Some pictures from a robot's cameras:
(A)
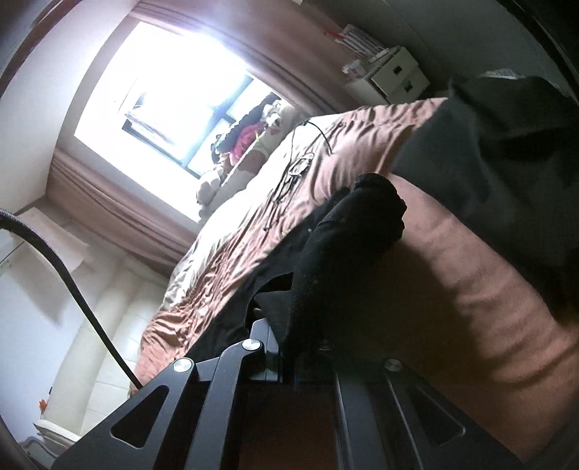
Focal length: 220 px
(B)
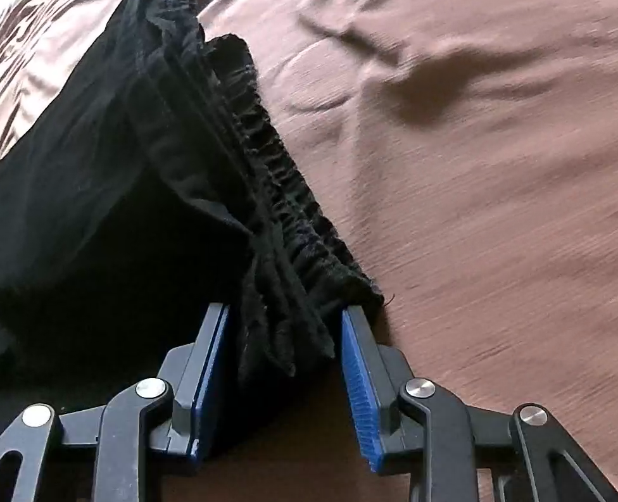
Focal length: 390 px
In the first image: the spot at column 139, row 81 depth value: 5ft
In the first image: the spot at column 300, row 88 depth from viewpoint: 4ft
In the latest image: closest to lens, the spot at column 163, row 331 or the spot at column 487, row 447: The spot at column 487, row 447
